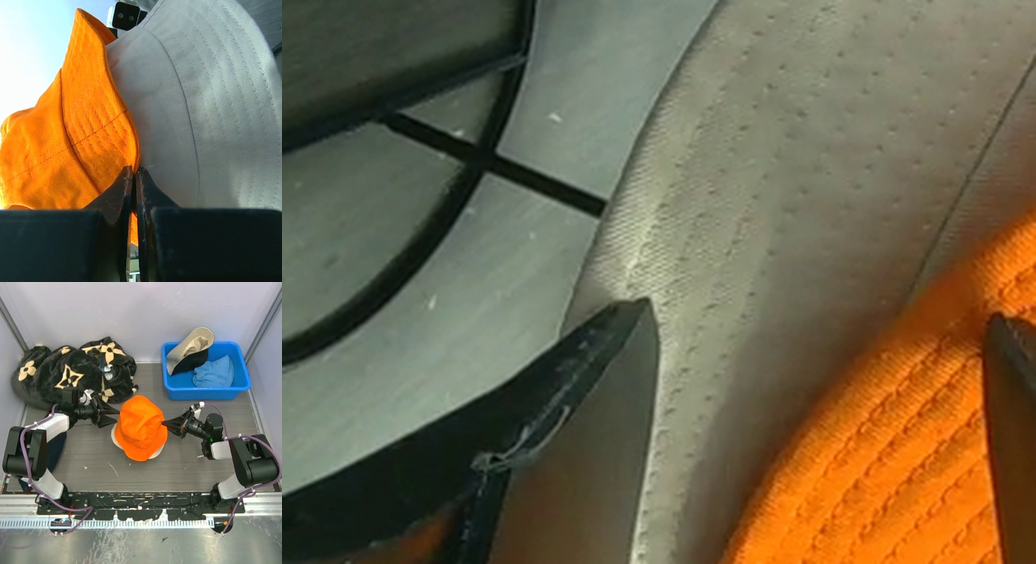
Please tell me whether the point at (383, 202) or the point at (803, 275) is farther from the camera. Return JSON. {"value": "point at (383, 202)"}
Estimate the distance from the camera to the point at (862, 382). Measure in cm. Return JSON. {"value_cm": 15.2}
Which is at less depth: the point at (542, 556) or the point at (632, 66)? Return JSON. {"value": "point at (542, 556)"}
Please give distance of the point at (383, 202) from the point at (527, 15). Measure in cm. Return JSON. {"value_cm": 7.0}
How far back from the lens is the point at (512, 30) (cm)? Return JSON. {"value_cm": 32.2}
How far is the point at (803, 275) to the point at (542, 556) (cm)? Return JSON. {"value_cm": 7.2}
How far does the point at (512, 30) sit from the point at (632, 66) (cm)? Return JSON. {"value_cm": 10.7}
